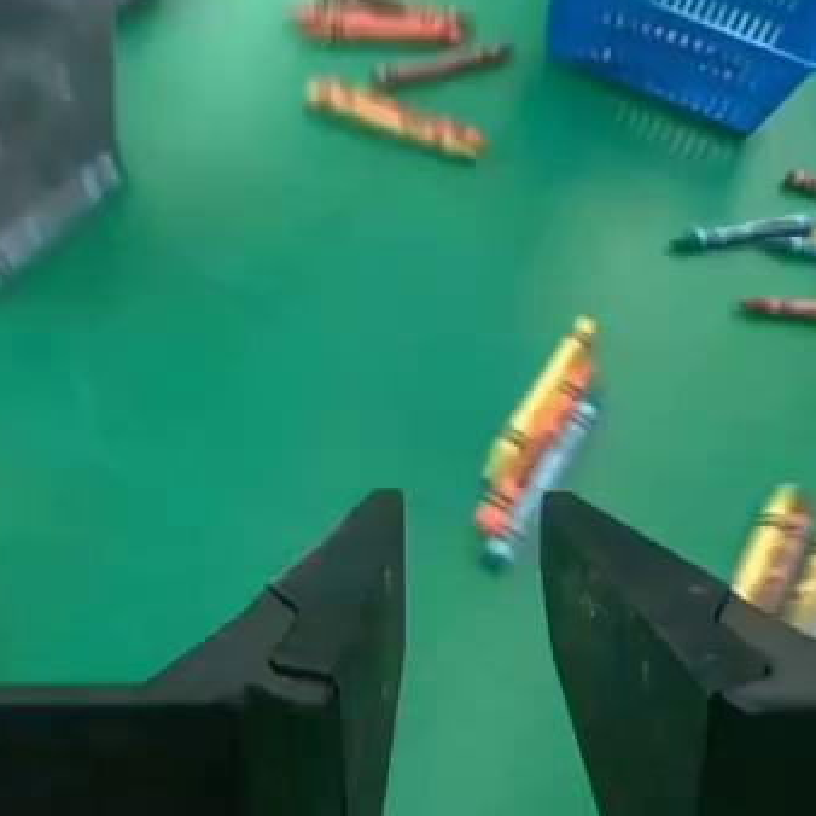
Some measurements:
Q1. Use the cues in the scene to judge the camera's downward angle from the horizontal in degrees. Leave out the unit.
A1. 58

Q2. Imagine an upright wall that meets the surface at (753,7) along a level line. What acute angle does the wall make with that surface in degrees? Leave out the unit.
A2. 16

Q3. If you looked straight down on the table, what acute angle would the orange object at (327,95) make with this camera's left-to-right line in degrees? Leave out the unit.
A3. 23

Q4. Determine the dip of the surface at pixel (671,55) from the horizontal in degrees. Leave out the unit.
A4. 82

